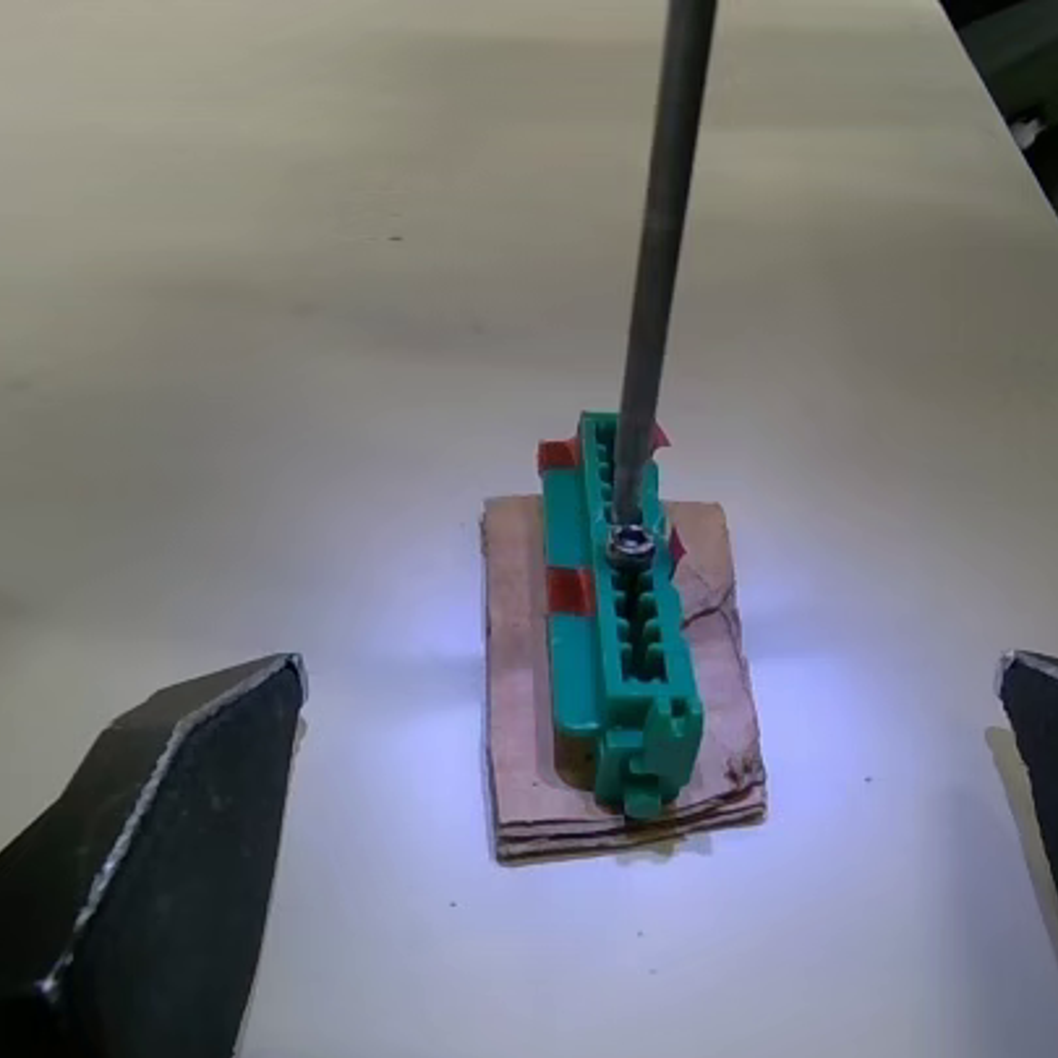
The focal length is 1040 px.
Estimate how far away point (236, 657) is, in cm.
11.5
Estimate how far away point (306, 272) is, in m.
0.17
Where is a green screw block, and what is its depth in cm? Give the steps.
Location: (623, 680)
Opposite edges: (549, 626), (681, 605)
Span in the image = sqrt((681 - 549)**2 + (626 - 605)**2) = 134 px
Real span ~ 1.3 cm
Depth = focal length * real span / span in the image = 1040 * 1.3 / 134 = 10.1 cm
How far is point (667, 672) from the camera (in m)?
0.09
